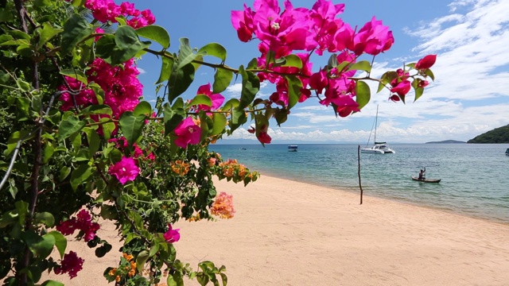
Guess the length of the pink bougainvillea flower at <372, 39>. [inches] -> Approximately 2.3 inches.
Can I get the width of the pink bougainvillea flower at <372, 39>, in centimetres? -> Approximately 4.2 centimetres.
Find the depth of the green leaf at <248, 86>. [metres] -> Approximately 0.443 metres.
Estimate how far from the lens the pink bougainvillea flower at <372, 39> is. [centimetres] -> Approximately 46.9 centimetres.
